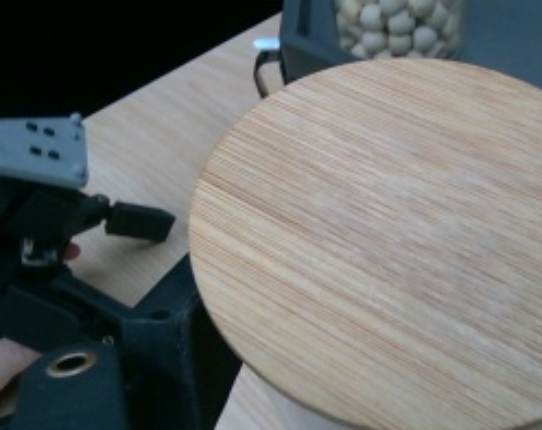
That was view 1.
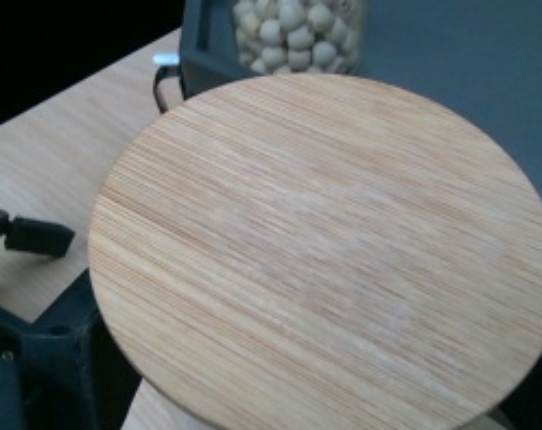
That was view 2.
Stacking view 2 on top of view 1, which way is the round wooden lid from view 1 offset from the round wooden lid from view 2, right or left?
right
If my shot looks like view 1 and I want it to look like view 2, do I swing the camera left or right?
right
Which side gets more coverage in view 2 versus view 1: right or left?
right
